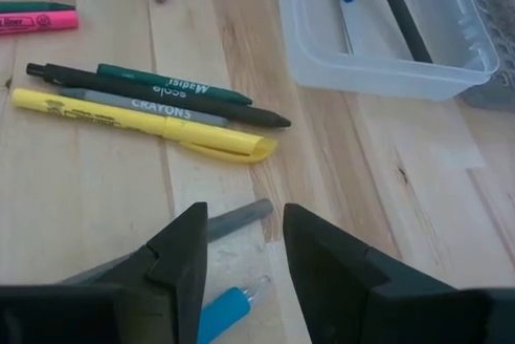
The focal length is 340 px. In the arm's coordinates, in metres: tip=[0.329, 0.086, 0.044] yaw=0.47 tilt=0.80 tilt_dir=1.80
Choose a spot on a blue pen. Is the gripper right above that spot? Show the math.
Blue pen: pixel (225, 307)
Where the gripper would land: (206, 246)
Gap right in the image ≈ 0.007 m
Gap up in the image ≈ -0.027 m
Image right, in the arm's axes = (cos(yaw), sin(yaw)) = (cos(0.47), sin(0.47)) = (0.892, 0.453)
Image up, in the arm's axes = (-sin(yaw), cos(yaw)) = (-0.453, 0.892)
Move = gap right · image right + gap up · image up = 0.007 · (0.892, 0.453) + (-0.027) · (-0.453, 0.892) = (0.018, -0.021) m
New position = tip + move = (0.329, 0.086) + (0.018, -0.021) = (0.347, 0.065) m
Distance to move = √(0.018² + (-0.021)²) = 0.028 m
Lined up (within 0.02 m)? 0.028 ≥ 0.02, so no
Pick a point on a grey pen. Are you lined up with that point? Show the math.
Grey pen: pixel (240, 216)
Where the gripper would land: (206, 246)
Gap right in the image ≈ 0.017 m
Gap up in the image ≈ 0.015 m
Image right, in the arm's axes = (cos(yaw), sin(yaw)) = (cos(0.47), sin(0.47)) = (0.892, 0.453)
Image up, in the arm's axes = (-sin(yaw), cos(yaw)) = (-0.453, 0.892)
Move = gap right · image right + gap up · image up = 0.017 · (0.892, 0.453) + 0.015 · (-0.453, 0.892) = (0.008, 0.021) m
New position = tip + move = (0.329, 0.086) + (0.008, 0.021) = (0.337, 0.107) m
Distance to move = √(0.008² + 0.021²) = 0.022 m
Lined up (within 0.02 m)? 0.022 ≥ 0.02, so no
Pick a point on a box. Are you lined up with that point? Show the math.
Box: pixel (381, 66)
Where the gripper would land: (206, 246)
Gap right in the image ≈ 0.090 m
Gap up in the image ≈ 0.096 m
Image right, in the arm's axes = (cos(yaw), sin(yaw)) = (cos(0.47), sin(0.47)) = (0.892, 0.453)
Image up, in the arm's axes = (-sin(yaw), cos(yaw)) = (-0.453, 0.892)
Move = gap right · image right + gap up · image up = 0.090 · (0.892, 0.453) + 0.096 · (-0.453, 0.892) = (0.037, 0.126) m
New position = tip + move = (0.329, 0.086) + (0.037, 0.126) = (0.366, 0.212) m
Distance to move = √(0.037² + 0.126²) = 0.131 m
Lined up (within 0.02 m)? 0.131 ≥ 0.02, so no
